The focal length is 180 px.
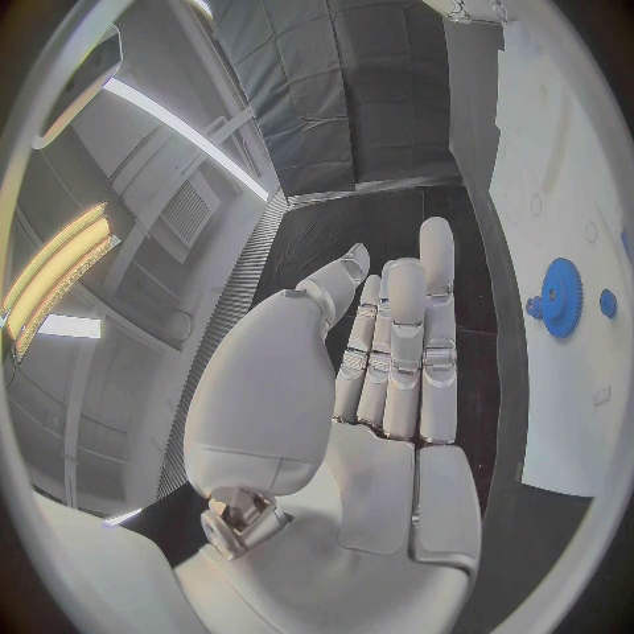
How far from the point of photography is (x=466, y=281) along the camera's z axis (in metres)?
0.648

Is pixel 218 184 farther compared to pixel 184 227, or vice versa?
pixel 218 184

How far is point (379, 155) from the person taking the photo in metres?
0.956

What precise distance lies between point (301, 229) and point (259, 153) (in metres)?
1.659

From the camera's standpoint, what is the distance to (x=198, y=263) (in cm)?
154.1

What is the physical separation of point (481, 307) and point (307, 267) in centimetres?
92.3

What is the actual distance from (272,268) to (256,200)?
119.3 centimetres

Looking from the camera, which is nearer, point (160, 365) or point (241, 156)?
point (160, 365)

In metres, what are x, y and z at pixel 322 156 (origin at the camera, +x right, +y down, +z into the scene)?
(0.018, -0.902, 1.060)

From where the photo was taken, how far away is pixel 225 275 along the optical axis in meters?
1.466

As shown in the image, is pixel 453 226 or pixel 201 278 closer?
pixel 453 226

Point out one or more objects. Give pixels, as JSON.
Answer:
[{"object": "blue gear", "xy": [560, 297]}]

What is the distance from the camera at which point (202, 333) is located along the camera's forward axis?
1.284 metres

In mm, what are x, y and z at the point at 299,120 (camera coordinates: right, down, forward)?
(-138, -1032, 900)

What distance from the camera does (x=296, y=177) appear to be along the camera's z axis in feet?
4.113

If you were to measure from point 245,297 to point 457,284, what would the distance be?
4.165ft

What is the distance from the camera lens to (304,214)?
132.4 centimetres

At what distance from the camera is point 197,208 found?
61.56 inches
